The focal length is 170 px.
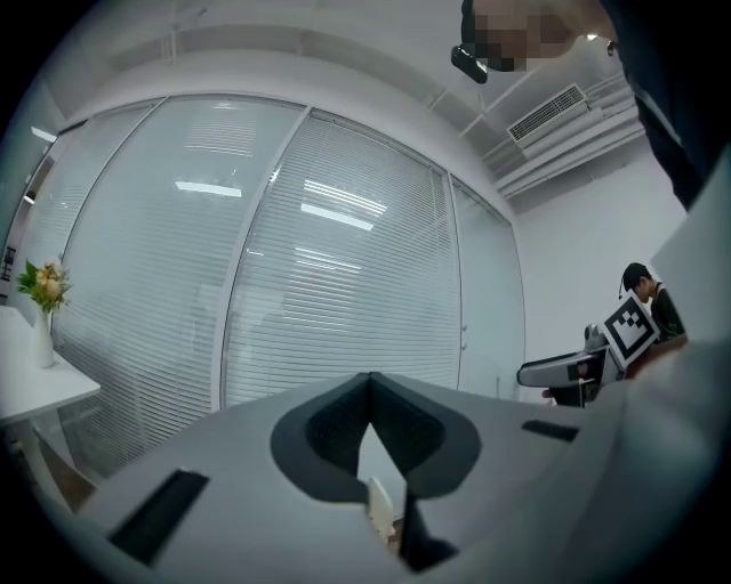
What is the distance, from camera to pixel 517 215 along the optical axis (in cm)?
148.9

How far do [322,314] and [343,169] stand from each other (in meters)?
0.609

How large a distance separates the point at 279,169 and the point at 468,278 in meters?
1.065

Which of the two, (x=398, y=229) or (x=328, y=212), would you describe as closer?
(x=328, y=212)

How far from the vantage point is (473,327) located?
877 mm

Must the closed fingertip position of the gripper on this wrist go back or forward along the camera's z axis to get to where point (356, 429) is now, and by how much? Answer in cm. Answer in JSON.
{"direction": "back", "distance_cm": 2.3}

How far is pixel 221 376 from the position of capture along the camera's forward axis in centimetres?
39.2

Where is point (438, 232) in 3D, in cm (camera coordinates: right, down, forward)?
(37.3, -31.2, 83.3)

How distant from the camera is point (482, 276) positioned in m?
0.979

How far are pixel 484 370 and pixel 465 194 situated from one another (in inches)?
47.26

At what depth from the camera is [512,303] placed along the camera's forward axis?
3.785 ft

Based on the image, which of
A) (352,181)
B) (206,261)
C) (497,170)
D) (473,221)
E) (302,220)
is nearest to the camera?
(206,261)

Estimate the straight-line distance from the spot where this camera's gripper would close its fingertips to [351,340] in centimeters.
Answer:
49.0

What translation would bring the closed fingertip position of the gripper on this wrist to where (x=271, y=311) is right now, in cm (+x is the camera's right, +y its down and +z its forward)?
(-29.9, 0.9, 37.7)

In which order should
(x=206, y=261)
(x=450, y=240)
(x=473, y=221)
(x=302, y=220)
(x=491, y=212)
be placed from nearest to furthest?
(x=206, y=261)
(x=302, y=220)
(x=450, y=240)
(x=473, y=221)
(x=491, y=212)

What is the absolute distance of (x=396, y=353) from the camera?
0.652 m

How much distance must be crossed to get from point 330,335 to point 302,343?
96mm

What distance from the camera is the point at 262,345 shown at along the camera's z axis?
46.6cm

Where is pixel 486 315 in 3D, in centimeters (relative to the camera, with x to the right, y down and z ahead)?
(75.0, 14.9, 95.2)

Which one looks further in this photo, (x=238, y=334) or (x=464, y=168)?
(x=464, y=168)

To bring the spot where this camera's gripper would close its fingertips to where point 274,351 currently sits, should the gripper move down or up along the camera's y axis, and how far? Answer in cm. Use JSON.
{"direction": "down", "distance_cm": 13.2}

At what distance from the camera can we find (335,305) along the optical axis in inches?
22.56

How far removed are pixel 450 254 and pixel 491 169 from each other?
160.2 cm

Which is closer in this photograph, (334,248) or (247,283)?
(247,283)

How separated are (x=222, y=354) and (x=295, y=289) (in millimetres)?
303

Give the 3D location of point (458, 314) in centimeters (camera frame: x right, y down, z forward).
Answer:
(47.8, 11.7, 82.8)

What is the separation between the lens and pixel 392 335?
2.138 feet
